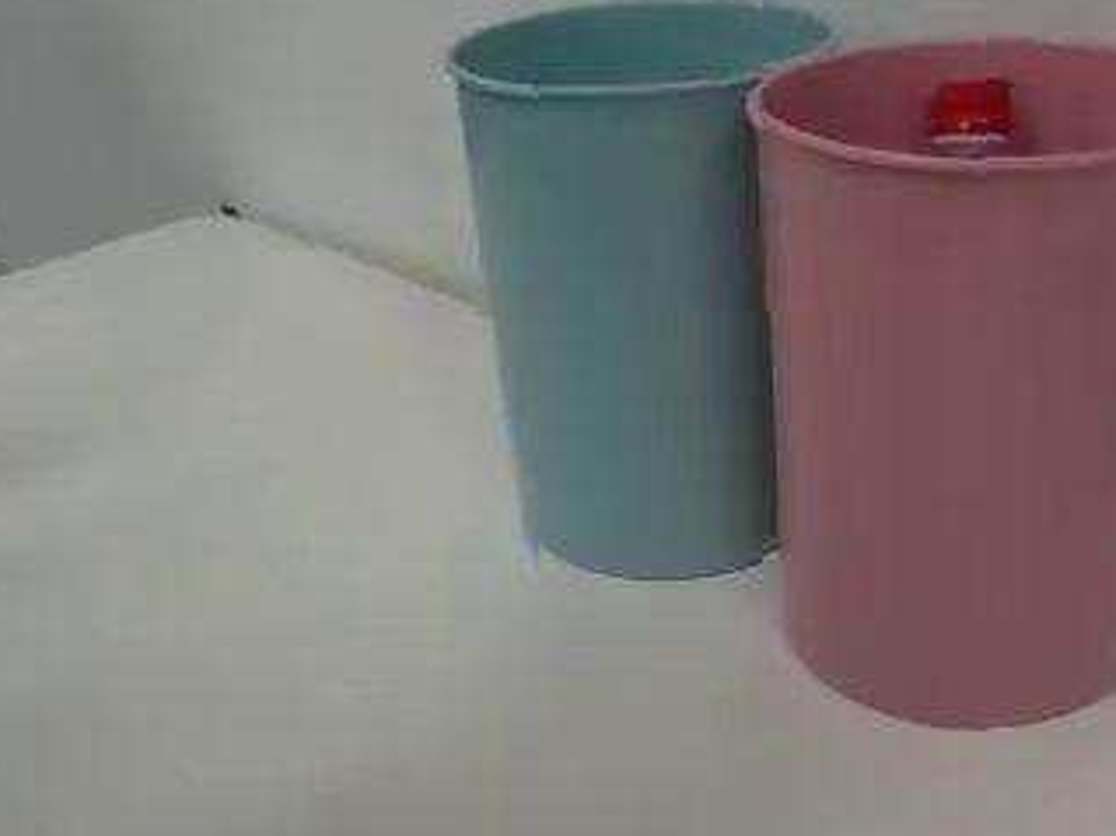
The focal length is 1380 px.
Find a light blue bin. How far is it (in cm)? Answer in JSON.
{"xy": [634, 295], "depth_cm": 55.1}
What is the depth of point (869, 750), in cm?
52.6
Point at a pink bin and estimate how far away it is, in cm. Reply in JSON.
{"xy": [981, 400], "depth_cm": 45.4}
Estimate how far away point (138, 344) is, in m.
0.903
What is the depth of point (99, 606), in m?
0.637
